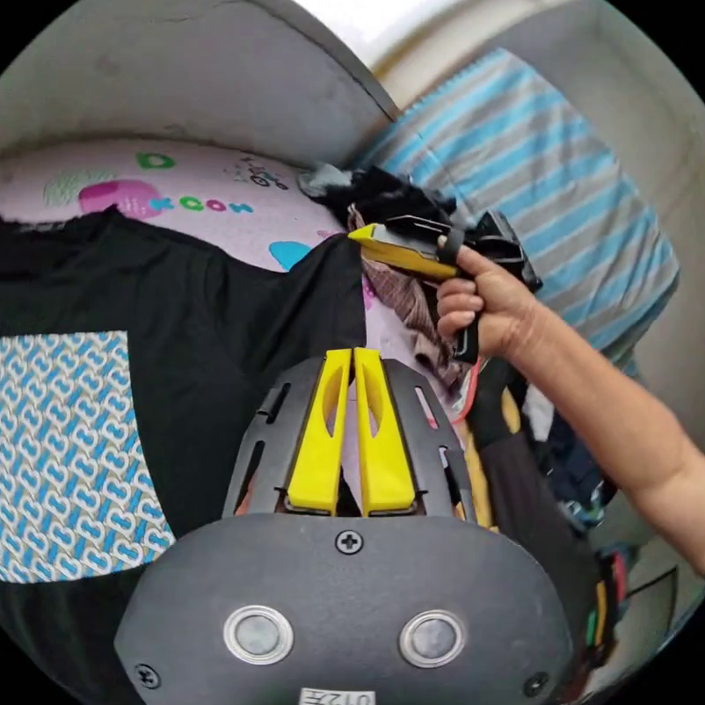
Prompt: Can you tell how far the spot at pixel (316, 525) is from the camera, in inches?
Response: 1.9 inches.

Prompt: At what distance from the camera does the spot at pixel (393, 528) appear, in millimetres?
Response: Depth: 48 millimetres.

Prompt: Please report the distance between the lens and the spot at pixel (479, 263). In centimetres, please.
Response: About 20.0 centimetres.

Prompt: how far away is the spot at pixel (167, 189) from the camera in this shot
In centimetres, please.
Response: Estimated at 28.1 centimetres.

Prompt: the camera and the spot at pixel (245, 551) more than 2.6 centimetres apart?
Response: yes

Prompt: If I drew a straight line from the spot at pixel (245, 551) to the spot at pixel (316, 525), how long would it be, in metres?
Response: My estimate is 0.018 metres.

